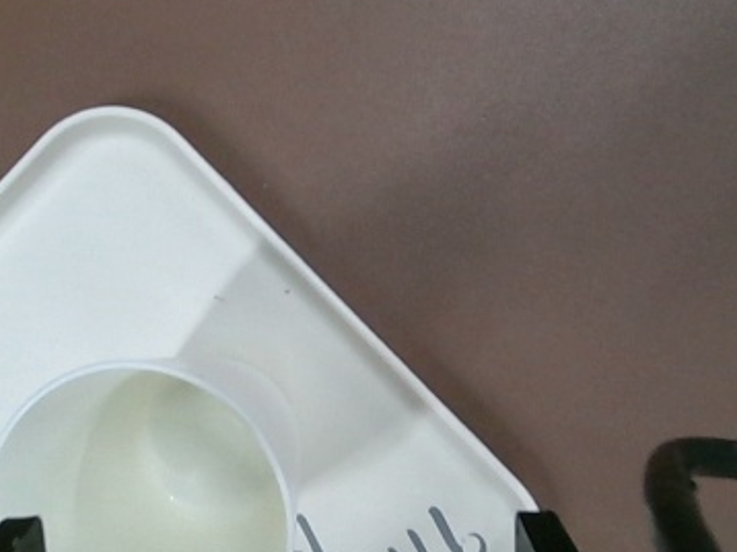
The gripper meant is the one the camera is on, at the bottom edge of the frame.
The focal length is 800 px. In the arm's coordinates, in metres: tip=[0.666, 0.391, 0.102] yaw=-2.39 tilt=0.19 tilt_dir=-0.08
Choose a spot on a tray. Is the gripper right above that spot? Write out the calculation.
Tray: pixel (114, 248)
Where the gripper would land: (336, 423)
Gap right in the image ≈ -0.074 m
Gap up in the image ≈ 0.060 m
Image right, in the arm's axes = (cos(yaw), sin(yaw)) = (cos(-2.39), sin(-2.39)) = (-0.731, -0.683)
Image up, in the arm's axes = (-sin(yaw), cos(yaw)) = (0.683, -0.731)
Move = gap right × image right + gap up × image up = -0.074 × (-0.731, -0.683) + 0.060 × (0.683, -0.731) = (0.095, 0.007) m
Target = tip + move = (0.666, 0.391) + (0.095, 0.007) = (0.761, 0.398) m
Length of the move = √(0.095² + 0.007²) = 0.095 m
Lined up (within 0.02 m)? 0.095 ≥ 0.02, so no
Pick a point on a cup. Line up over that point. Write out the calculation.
Cup: pixel (155, 464)
Where the gripper would land: (336, 423)
Gap right in the image ≈ -0.061 m
Gap up in the image ≈ -0.014 m
Image right, in the arm's axes = (cos(yaw), sin(yaw)) = (cos(-2.39), sin(-2.39)) = (-0.731, -0.683)
Image up, in the arm's axes = (-sin(yaw), cos(yaw)) = (0.683, -0.731)
Move = gap right × image right + gap up × image up = -0.061 × (-0.731, -0.683) + (-0.014) × (0.683, -0.731) = (0.035, 0.052) m
Target = tip + move = (0.666, 0.391) + (0.035, 0.052) = (0.701, 0.443) m
Length of the move = √(0.035² + 0.052²) = 0.063 m
Lined up before moving (within 0.02 m)? 0.063 ≥ 0.02, so no
